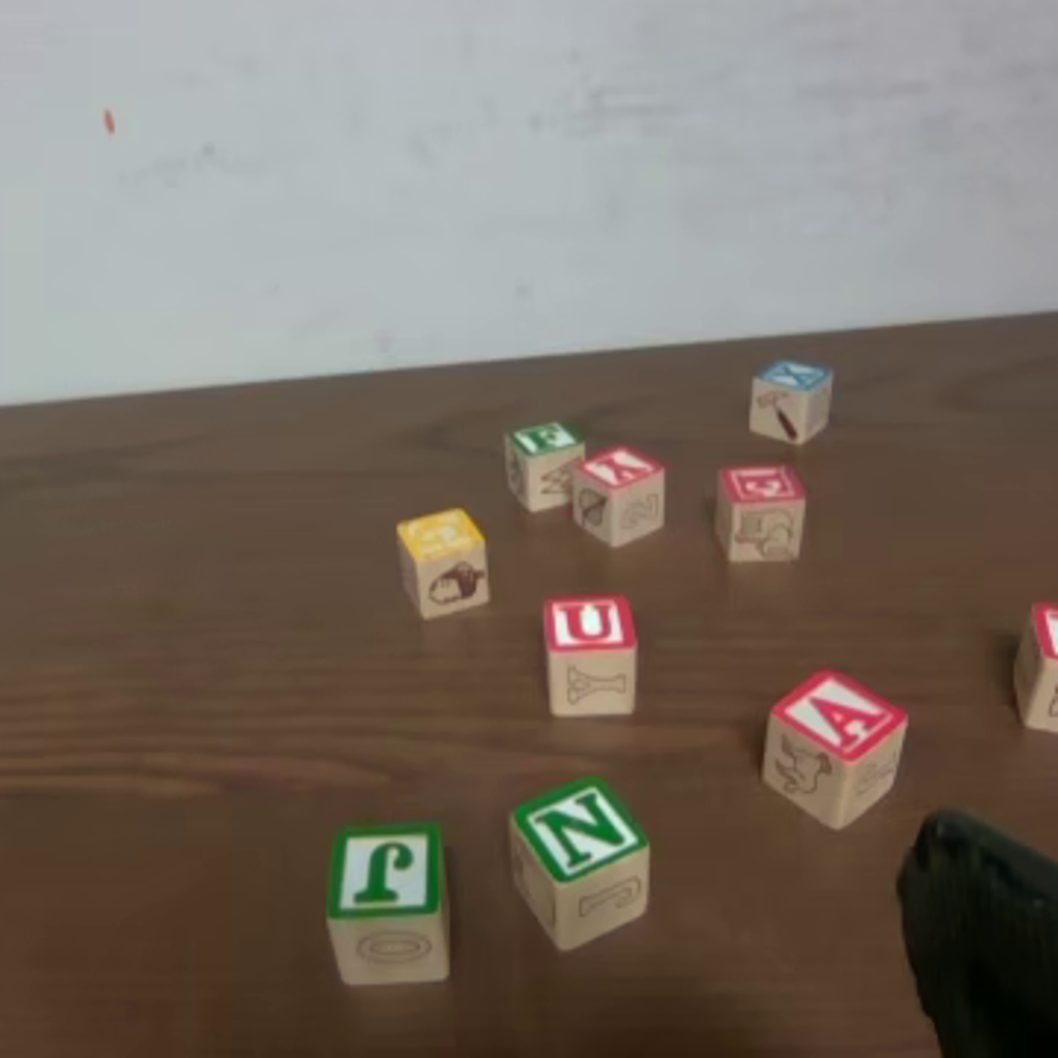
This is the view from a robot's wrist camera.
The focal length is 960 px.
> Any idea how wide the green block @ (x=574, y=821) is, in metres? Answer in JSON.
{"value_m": 0.029}
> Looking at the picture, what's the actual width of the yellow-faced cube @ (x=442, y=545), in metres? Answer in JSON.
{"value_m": 0.034}
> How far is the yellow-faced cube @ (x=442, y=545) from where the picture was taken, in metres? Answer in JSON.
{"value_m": 0.387}
